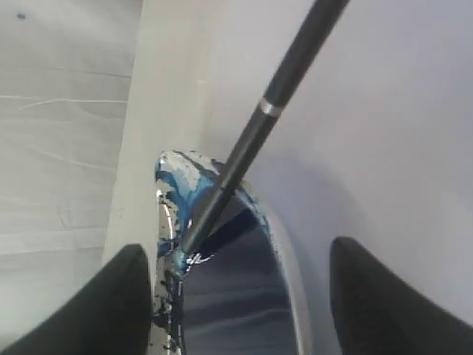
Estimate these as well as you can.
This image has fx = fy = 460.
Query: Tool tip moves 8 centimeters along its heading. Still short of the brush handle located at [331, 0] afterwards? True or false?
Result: False
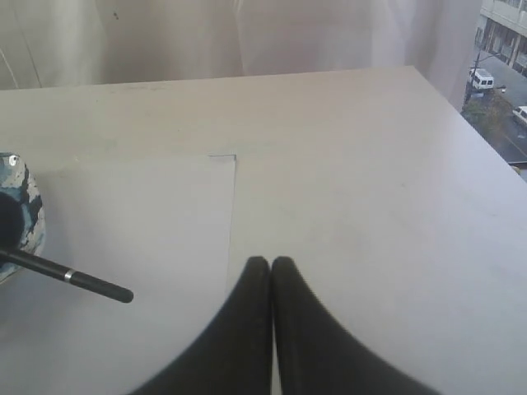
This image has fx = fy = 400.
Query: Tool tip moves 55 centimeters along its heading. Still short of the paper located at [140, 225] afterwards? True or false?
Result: False
